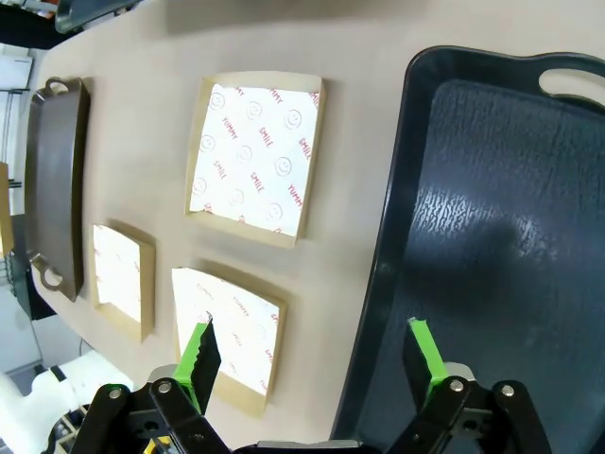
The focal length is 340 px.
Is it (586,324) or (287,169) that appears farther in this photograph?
(287,169)

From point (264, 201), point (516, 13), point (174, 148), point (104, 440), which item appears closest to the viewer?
point (104, 440)

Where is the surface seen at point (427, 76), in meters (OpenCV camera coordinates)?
(0.094, -0.120, 0.227)

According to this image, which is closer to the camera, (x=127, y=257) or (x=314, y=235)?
(x=314, y=235)

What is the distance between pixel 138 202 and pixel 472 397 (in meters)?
0.434

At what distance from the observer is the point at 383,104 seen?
0.855 ft

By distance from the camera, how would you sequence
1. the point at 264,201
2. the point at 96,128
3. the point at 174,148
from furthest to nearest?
the point at 96,128 > the point at 174,148 > the point at 264,201

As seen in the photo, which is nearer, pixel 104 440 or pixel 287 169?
pixel 104 440

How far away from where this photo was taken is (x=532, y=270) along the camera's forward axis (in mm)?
220

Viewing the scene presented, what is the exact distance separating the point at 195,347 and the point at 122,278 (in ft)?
1.260

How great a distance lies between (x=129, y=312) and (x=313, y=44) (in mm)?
429

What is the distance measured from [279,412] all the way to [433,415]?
0.326 meters

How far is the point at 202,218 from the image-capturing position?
0.353 meters

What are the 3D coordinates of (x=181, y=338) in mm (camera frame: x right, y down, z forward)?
(-144, 121, 376)

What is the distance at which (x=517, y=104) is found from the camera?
209 millimetres

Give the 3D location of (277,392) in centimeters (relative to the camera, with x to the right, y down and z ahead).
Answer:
(-2.9, 17.4, 35.3)

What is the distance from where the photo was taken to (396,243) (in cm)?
26.2

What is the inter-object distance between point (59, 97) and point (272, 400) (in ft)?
2.134

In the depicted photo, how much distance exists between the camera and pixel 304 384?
33.4 centimetres

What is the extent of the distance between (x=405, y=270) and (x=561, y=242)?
13.0 centimetres

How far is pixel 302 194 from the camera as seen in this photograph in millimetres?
303

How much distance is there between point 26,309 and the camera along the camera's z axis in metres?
1.148

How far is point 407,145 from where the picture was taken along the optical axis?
238mm
